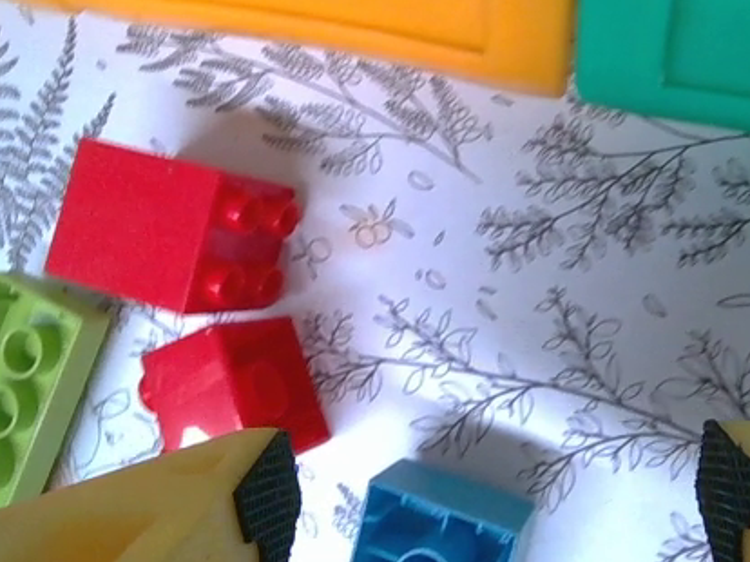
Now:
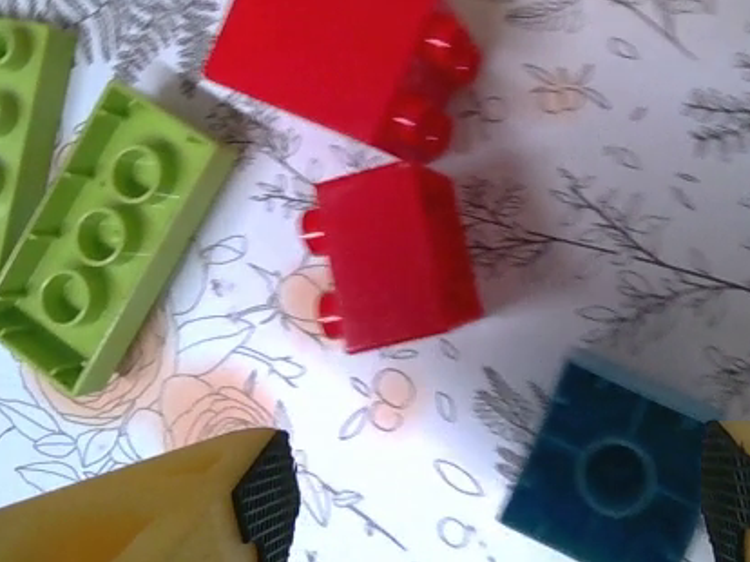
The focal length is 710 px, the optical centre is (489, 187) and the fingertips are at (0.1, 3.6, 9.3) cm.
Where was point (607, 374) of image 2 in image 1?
[412, 489]
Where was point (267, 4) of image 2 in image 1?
[88, 204]
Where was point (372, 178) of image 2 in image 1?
[188, 343]
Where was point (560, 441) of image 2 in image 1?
[381, 553]
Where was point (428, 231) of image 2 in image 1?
[237, 384]
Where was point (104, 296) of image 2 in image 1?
[11, 462]
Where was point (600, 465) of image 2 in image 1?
out of view
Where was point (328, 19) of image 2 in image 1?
[139, 210]
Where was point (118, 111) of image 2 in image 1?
[6, 296]
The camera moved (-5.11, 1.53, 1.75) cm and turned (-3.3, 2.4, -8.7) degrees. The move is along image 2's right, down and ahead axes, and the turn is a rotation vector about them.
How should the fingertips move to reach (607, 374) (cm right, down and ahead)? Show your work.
In image 1: (412, 489)
Lens distortion: small
Without the rotation = (412, 489) rotated by (3.3, -2.4, 8.7) degrees = (343, 427)
Parallax in x = 343 − 607 = -264 px
Pixels from centre = 343 − 489 = -146 px
Depth = (focal length × move right − pixels from centre × move ahead) ÷ parallax = (710 × (-5.11) − (-146) × 1.75) ÷ (-264) = (-3628.1 − (-255.5)) ÷ (-264) = -3372.6 ÷ (-264) = 12.8 cm
Right of the camera = (x − centre x) × depth ÷ focal length = (607 − 489) × 12.8 ÷ 710 = 2.1 cm
Down from the camera = (y − centre y) × depth ÷ focal length = (374 − 187) × 12.8 ÷ 710 = 3.4 cm
Offset = (right, down, depth) − fingertips = (2.1, 3.4, 12.8) − (0.1, 3.6, 9.3) = (2.0, -0.2, 3.5) cm
Between the fingers? no
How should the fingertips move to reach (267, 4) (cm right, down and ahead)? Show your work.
In image 1: (88, 204)
Lens distortion: small
Without the rotation = (88, 204) rotated by (3.3, -2.4, 8.7) degrees = (52, 98)
Parallax in x = 52 − 267 = -215 px
Pixels from centre = 52 − 489 = -437 px
Depth = (focal length × move right − pixels from centre × move ahead) ÷ parallax = (710 × (-5.11) − (-437) × 1.75) ÷ (-215) = (-3628.1 − (-764.75)) ÷ (-215) = -2863.35 ÷ (-215) = 13.3 cm
Right of the camera = (x − centre x) × depth ÷ focal length = (267 − 489) × 13.3 ÷ 710 = -4.2 cm
Down from the camera = (y − centre y) × depth ÷ focal length = (4 − 187) × 13.3 ÷ 710 = -3.4 cm
Offset = (right, down, depth) − fingertips = (-4.2, -3.4, 13.3) − (0.1, 3.6, 9.3) = (-4.3, -7.0, 4.0) cm
Between the fingers? no
